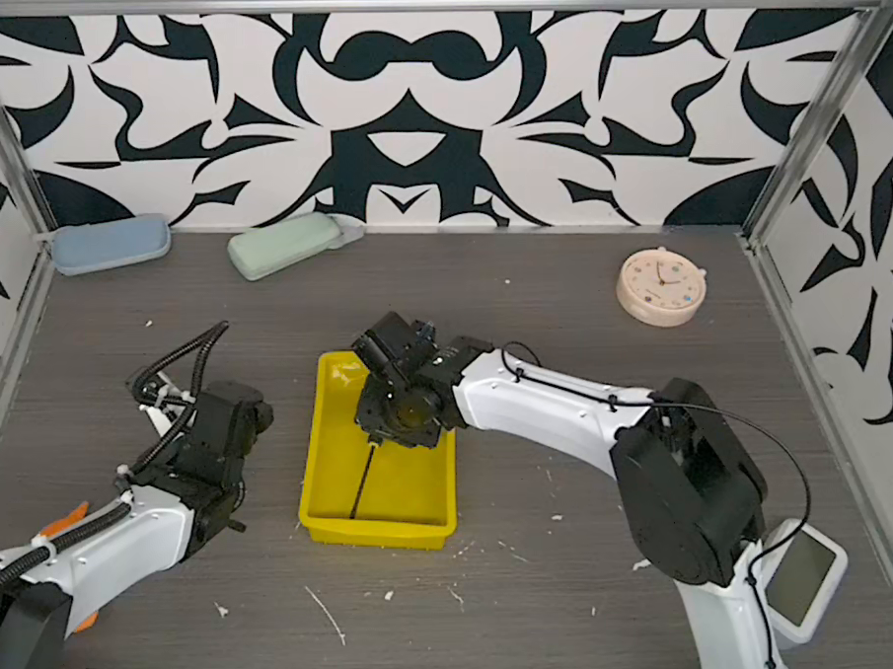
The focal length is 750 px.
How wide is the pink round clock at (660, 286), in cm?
13.0
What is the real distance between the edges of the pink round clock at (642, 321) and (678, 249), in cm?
14.0
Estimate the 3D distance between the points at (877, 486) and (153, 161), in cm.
113.6
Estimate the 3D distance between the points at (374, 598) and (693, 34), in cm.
84.6
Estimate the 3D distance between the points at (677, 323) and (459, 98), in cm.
46.6
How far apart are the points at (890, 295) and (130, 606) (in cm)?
100.9
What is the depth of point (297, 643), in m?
0.84
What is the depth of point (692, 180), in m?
1.21
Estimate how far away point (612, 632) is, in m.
0.84
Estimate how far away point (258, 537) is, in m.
0.92
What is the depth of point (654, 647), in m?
0.83
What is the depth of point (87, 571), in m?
0.50
